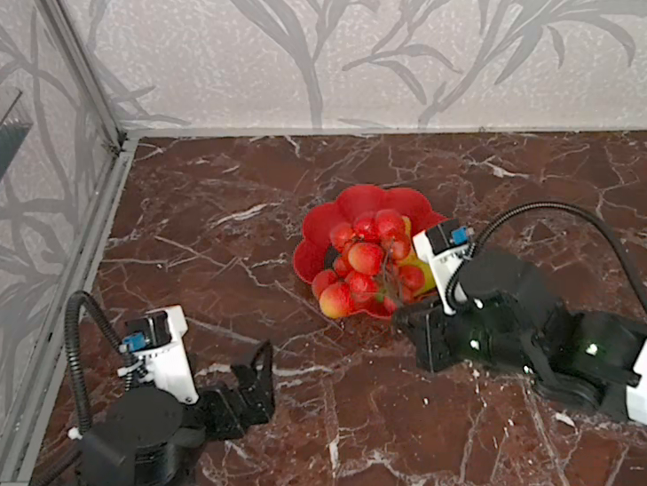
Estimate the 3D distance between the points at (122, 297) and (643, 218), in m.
0.86
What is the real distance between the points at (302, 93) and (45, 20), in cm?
43.1
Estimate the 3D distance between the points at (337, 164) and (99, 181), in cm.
45.1
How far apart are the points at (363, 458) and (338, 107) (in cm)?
64.0
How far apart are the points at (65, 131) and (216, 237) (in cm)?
32.4
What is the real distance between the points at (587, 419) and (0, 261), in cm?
86.0
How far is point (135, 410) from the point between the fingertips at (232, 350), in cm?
20.5
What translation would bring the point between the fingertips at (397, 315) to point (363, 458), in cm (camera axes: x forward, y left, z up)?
10.7, 4.4, -20.9
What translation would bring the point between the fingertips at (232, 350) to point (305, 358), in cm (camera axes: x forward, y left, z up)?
23.6, -4.7, -6.9
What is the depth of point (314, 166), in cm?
118.9
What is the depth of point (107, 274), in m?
1.05
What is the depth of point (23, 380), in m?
0.98
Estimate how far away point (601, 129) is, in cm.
126.8
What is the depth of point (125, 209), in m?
1.13
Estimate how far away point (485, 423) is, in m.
0.89
